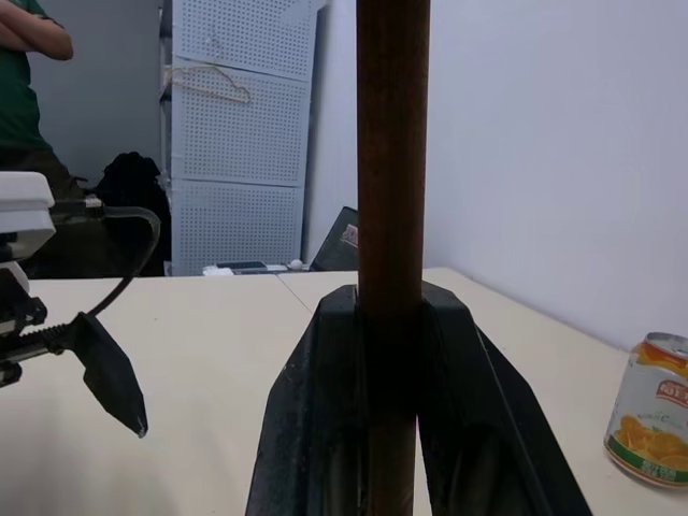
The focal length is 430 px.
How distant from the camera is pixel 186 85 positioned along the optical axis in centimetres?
130.0

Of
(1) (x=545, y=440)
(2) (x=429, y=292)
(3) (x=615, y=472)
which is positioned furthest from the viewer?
(3) (x=615, y=472)

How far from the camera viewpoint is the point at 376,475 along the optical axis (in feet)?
0.285

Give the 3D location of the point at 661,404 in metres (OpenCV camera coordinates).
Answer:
(0.267, 0.121, 0.350)

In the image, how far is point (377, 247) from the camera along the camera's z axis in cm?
7.5

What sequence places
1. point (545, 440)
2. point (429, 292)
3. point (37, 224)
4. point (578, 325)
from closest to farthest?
1. point (545, 440)
2. point (429, 292)
3. point (37, 224)
4. point (578, 325)

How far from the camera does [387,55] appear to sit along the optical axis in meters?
0.067

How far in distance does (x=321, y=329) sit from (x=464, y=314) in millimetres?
26

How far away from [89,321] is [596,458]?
0.408 meters

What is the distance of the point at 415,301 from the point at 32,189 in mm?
172

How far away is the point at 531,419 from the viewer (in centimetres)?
6.1

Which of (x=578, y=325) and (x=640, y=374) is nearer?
(x=640, y=374)

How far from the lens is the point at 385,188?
0.236 feet

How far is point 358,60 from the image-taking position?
0.070 m

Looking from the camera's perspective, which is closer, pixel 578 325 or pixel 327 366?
pixel 327 366

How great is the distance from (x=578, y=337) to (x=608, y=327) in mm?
45

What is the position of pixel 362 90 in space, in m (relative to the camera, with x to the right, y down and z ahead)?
(0.004, -0.028, 0.070)

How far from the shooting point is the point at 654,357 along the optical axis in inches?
14.08

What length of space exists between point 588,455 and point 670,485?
58 millimetres

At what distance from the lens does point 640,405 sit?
0.361 metres

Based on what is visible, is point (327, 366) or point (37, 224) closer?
point (327, 366)

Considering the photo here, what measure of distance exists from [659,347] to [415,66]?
405 mm

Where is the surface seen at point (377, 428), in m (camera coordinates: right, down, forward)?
(0.007, 0.033, 0.083)
